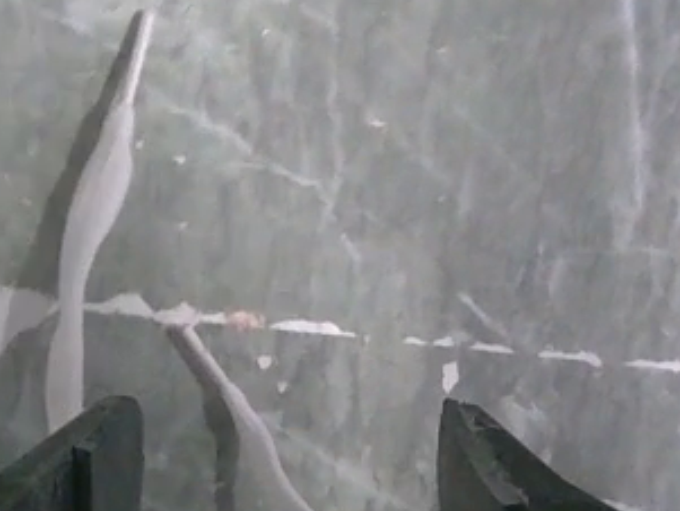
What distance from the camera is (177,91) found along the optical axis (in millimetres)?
191

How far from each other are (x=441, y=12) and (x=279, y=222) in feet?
0.200

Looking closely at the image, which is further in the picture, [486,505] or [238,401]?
[238,401]

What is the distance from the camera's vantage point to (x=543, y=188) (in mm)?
261

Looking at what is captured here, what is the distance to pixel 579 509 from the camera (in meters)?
0.095

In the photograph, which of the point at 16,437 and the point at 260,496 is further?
the point at 260,496

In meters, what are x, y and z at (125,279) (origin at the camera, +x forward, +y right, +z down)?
(0.194, -0.043, 0.005)

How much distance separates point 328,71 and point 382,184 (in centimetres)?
3.1

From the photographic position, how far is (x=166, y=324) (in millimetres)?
203

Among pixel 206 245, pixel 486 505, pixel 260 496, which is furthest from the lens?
pixel 260 496

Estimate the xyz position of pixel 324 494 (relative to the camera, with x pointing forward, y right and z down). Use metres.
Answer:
(0.243, -0.004, 0.060)

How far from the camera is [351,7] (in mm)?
209

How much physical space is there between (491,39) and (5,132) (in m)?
0.117

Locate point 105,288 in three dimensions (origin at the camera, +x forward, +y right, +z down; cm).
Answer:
(19.2, -4.6, 0.7)

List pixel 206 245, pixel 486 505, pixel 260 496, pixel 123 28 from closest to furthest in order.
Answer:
pixel 486 505 → pixel 123 28 → pixel 206 245 → pixel 260 496

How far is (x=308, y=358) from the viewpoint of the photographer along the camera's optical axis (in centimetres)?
22.8

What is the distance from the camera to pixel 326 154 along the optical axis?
216 mm

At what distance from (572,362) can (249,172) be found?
13.1 centimetres

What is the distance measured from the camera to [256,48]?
0.651 ft

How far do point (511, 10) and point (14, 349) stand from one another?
138 mm

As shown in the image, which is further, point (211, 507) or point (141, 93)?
point (211, 507)

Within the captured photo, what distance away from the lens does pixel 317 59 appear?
0.681 feet

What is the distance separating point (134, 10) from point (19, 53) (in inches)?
0.91
